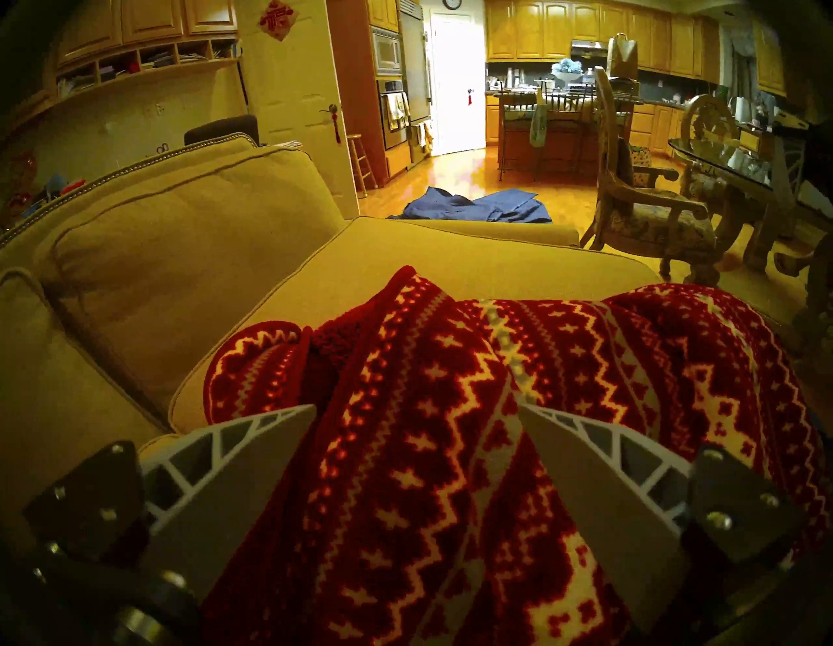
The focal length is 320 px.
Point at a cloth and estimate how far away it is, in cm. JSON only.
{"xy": [513, 205], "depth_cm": 263.4}
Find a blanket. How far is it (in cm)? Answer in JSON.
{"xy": [415, 521], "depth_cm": 12.3}
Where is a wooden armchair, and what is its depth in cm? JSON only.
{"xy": [652, 223], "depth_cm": 118.0}
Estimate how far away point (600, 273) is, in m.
0.55
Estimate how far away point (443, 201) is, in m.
2.78
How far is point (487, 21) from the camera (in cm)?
389.4
